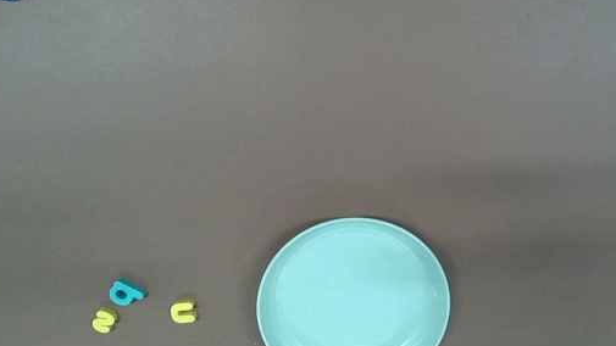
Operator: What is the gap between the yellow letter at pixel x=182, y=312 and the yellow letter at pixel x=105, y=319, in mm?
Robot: 59
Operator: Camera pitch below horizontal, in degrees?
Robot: 78
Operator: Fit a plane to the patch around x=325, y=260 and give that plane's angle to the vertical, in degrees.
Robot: 88
